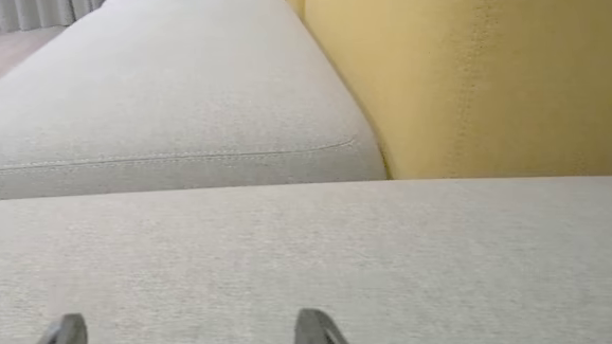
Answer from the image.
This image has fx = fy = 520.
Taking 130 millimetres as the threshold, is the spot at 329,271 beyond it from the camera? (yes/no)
Yes.
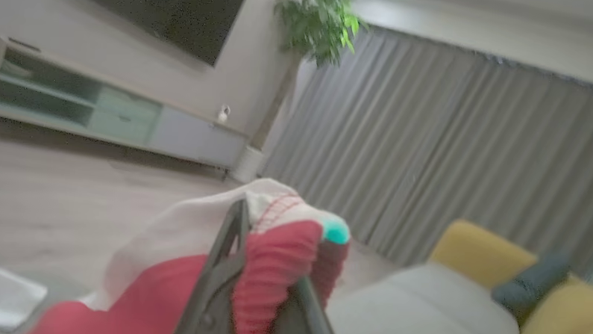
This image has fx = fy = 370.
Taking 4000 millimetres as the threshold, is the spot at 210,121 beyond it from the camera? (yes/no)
No.
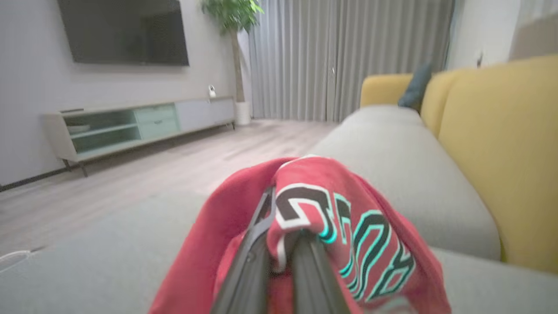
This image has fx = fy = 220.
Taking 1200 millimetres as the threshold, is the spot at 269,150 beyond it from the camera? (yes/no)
Yes.
